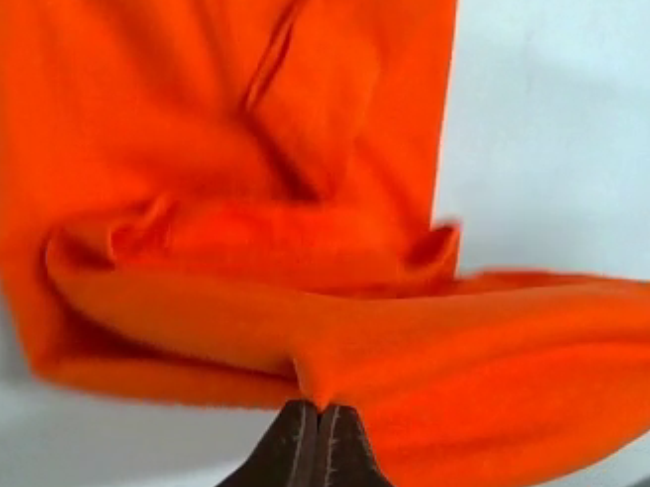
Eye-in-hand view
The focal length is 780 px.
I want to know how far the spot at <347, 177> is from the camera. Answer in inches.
12.8 inches
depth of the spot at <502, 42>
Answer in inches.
15.1 inches
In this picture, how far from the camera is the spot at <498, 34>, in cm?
38.1 centimeters
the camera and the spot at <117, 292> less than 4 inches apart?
No
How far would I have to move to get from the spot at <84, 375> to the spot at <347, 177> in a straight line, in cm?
13.6 centimeters
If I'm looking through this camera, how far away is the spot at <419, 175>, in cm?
35.4 centimeters
